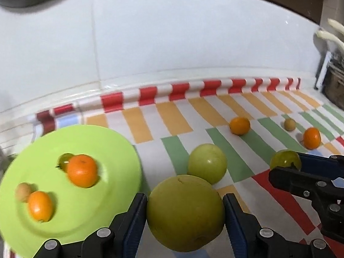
In reality, the large green fruit at pixel (x=185, y=217) is forty-four millimetres wide.
The vector from the large green fruit at pixel (x=185, y=217) to the lime plate at pixel (x=33, y=235) has a length of one hundred eighty-five millimetres.
The large green fruit at pixel (x=185, y=217) has a depth from the camera of ninety-one millimetres.
